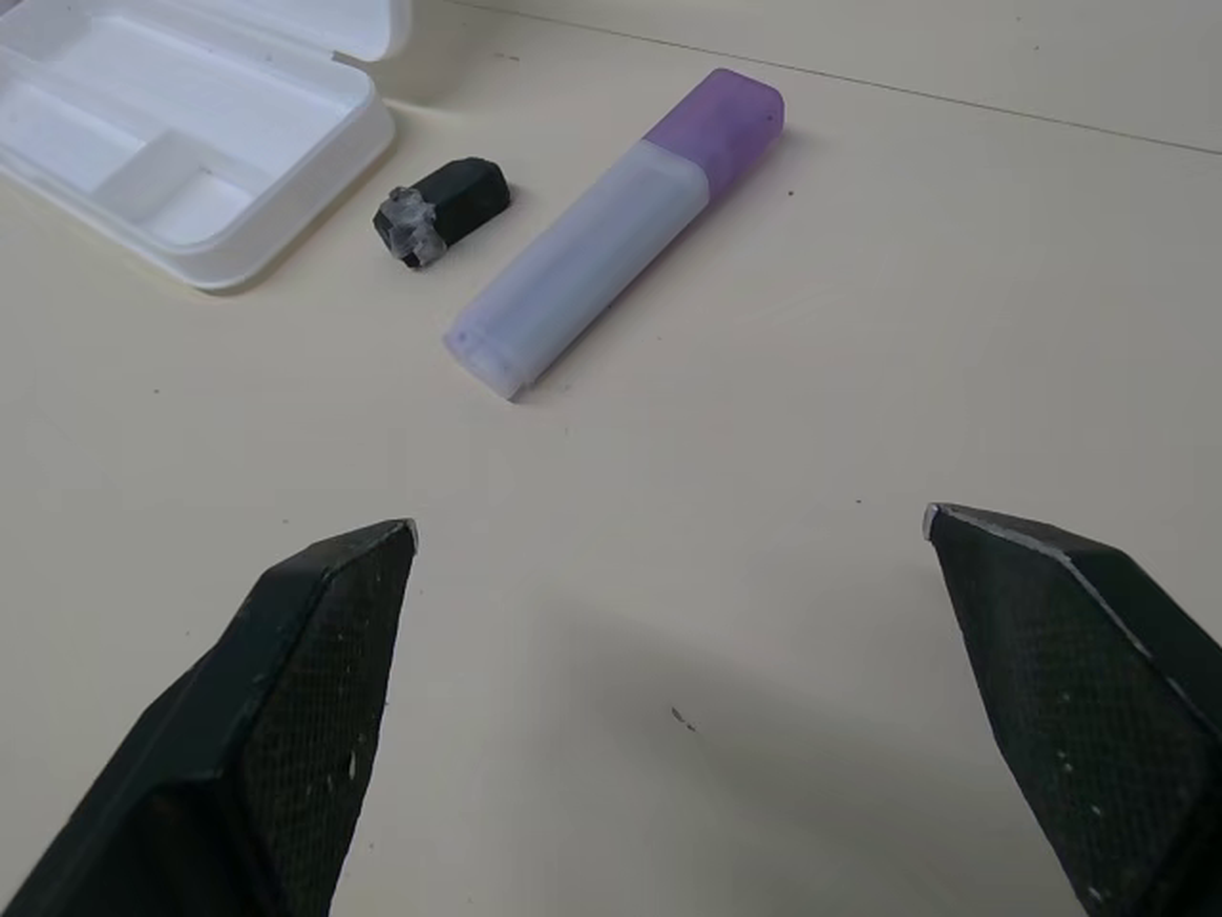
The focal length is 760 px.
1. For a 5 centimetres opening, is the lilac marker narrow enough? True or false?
true
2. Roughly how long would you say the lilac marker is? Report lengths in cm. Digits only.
11.2
